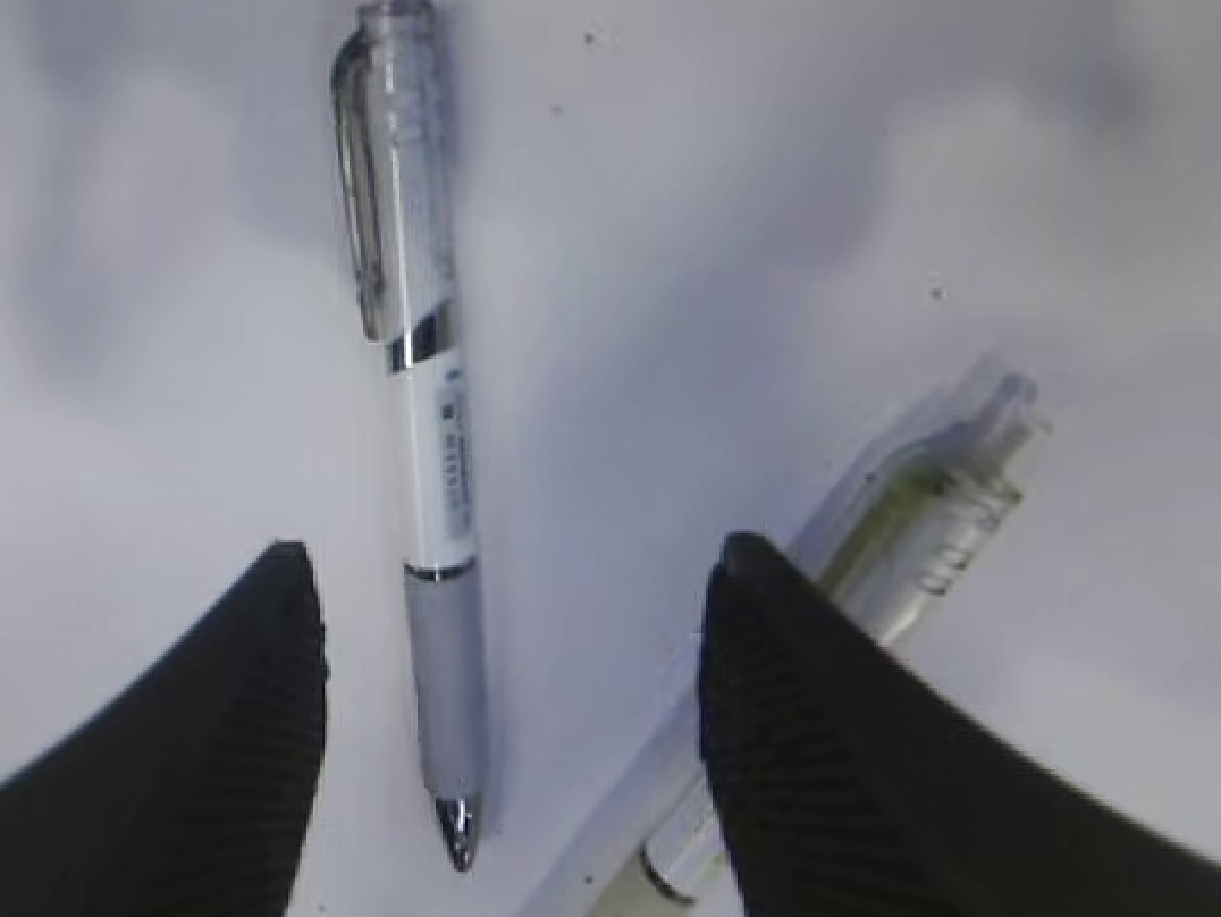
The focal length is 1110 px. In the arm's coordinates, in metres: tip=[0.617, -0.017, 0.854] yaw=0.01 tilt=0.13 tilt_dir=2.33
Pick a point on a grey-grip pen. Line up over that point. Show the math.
Grey-grip pen: at (423, 425)
Spot straight below the gripper: (527, 376)
Offset right in the picture ~ -0.016 m
Offset up in the picture ~ -0.005 m
Picture right, in the arm's axes = (cos(yaw), sin(yaw)) = (cos(0.01), sin(0.01)) = (1.000, 0.010)
Picture up, in the arm's axes = (-sin(yaw), cos(yaw)) = (-0.010, 1.000)
Move = offset right * picture right + offset up * picture up = -0.016 * (1.000, 0.010) + (-0.005) * (-0.010, 1.000) = (-0.016, -0.005) m
New position = tip + move = (0.617, -0.017) + (-0.016, -0.005) = (0.601, -0.022) m
Length of the move = sqrt((-0.016)**2 + (-0.005)**2) = 0.017 m
Already lined up (within 0.02 m)? 0.017 < 0.02, so yes
